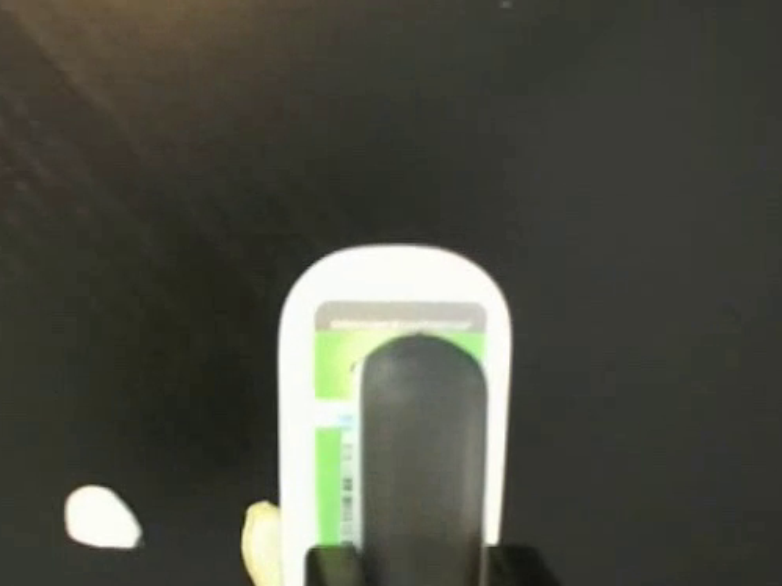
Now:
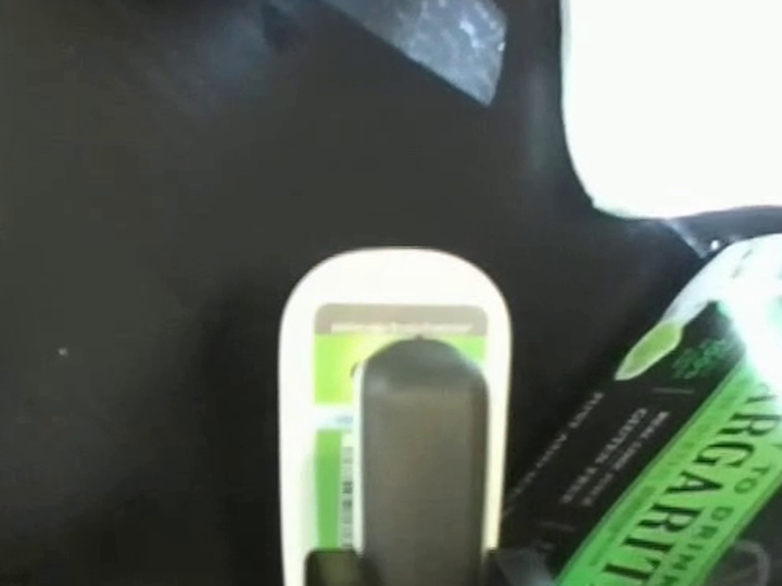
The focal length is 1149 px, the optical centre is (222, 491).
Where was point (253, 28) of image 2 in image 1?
out of view
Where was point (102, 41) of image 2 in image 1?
out of view
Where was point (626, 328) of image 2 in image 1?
out of view
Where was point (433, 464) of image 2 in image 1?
moved
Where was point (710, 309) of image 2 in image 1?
out of view
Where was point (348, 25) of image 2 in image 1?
out of view
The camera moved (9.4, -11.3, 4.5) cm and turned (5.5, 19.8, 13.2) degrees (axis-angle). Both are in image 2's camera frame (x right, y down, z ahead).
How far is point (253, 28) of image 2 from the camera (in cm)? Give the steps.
Same point in image 1: out of view, so can't triangulate
Estimated depth ≈ 21.5 cm
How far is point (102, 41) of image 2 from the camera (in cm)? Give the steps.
Same point in image 1: out of view, so can't triangulate
Estimated depth ≈ 20.5 cm
